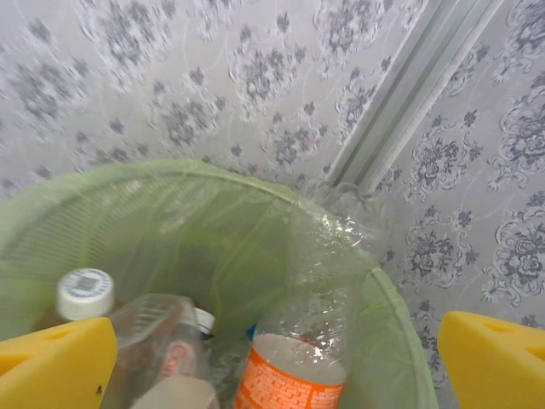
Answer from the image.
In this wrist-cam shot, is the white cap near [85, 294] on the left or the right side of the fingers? left
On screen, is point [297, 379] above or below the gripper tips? below
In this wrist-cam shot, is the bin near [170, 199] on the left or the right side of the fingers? left
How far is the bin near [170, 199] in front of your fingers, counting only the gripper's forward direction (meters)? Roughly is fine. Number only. 0.18
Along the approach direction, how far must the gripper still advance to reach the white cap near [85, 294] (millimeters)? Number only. 91
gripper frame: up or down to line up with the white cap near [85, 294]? down
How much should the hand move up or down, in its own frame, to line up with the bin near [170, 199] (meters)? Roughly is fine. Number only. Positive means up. -0.04
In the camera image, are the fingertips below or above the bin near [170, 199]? below
